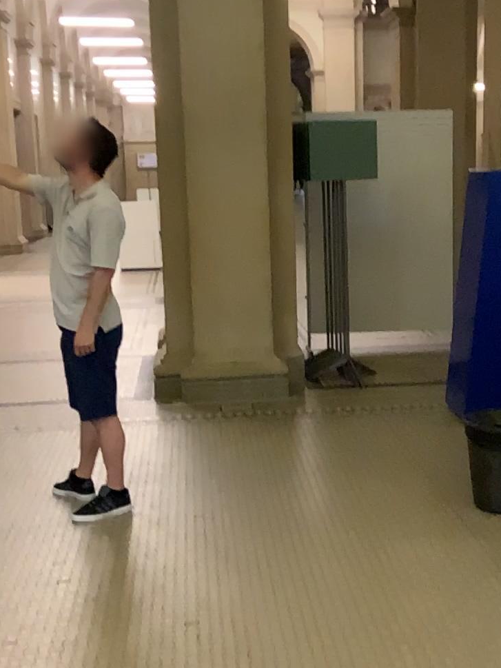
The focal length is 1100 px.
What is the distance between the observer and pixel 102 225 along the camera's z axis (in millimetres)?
4646

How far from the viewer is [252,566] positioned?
13.7 feet

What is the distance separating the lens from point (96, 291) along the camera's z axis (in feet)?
15.6

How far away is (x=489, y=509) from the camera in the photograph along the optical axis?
4608 mm

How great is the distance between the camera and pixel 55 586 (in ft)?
13.3

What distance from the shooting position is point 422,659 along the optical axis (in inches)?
131
